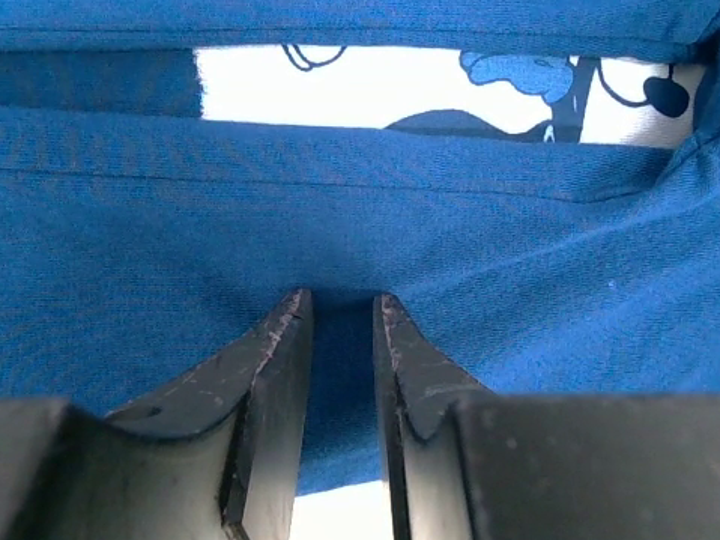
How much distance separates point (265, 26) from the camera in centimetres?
13.2

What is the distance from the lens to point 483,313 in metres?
0.148

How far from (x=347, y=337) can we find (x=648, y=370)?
0.082m

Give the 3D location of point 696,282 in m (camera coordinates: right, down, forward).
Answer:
(0.089, 0.003, 0.156)

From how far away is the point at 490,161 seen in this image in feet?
0.474

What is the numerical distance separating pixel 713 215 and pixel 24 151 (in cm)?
17.0

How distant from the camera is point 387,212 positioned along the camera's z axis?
0.464 ft

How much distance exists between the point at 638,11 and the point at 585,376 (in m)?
0.094

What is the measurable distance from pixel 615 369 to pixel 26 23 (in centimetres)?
16.4

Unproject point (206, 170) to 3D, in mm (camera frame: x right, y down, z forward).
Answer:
(-36, -23, 136)

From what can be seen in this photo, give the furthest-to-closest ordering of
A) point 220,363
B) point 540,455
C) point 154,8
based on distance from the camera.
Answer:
point 154,8
point 220,363
point 540,455

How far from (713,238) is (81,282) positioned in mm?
159

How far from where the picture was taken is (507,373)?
152 mm

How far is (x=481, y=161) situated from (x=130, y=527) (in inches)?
4.58

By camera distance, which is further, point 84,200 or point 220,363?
point 84,200

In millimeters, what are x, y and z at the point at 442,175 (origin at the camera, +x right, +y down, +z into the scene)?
(20, -23, 143)

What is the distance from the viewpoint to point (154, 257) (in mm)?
139

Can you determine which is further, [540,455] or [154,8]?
[154,8]

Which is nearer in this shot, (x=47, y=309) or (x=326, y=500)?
(x=47, y=309)

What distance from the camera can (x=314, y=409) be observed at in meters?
0.151

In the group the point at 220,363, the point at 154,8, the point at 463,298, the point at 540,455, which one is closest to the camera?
the point at 540,455

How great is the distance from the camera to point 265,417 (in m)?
0.092

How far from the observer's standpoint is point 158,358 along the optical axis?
143 millimetres
